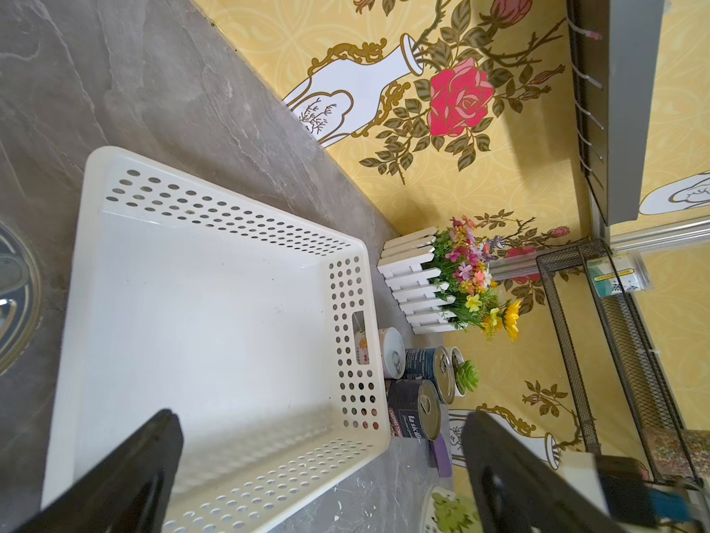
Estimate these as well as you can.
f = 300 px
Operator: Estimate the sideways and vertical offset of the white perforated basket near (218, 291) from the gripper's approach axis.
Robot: 10.8 cm left, 9.0 cm down
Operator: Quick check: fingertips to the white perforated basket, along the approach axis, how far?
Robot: 21.4 cm
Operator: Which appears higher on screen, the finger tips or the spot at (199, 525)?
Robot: the finger tips
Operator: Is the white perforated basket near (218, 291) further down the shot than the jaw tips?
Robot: no
